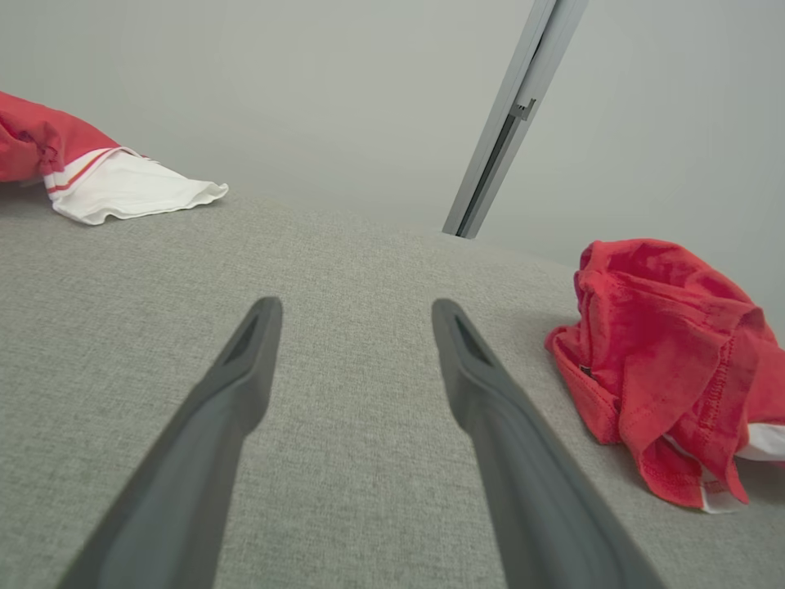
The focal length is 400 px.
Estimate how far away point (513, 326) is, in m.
0.309
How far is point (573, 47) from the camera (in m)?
0.609
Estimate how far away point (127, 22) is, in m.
0.591
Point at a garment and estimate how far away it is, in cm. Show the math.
Location: (665, 343)
Opposite edges: (628, 449), (768, 323)
Size in the image = √((768 - 628)² + (449 - 323)²) = 188 px
Actual size ≈ 9.9 cm
Depth = focal length · actual size / size in the image = 400 · 9.9 / 188 = 21.1 cm
